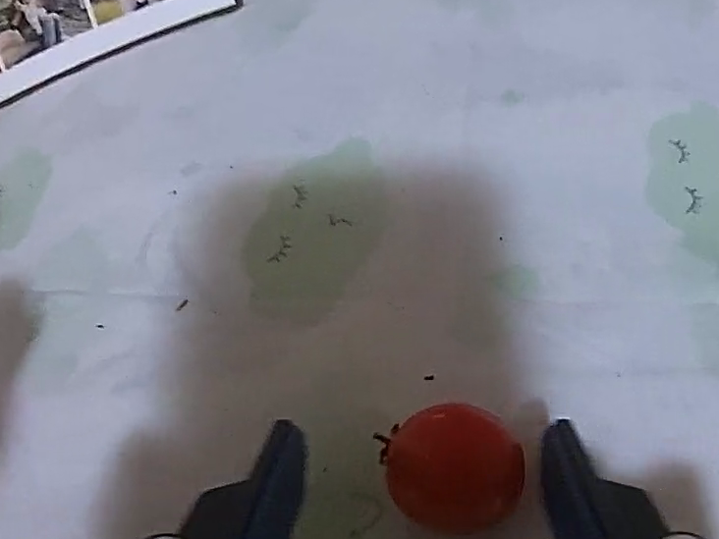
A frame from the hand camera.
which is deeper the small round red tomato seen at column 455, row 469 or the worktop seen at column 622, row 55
worktop
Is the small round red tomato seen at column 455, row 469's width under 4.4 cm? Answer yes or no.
yes
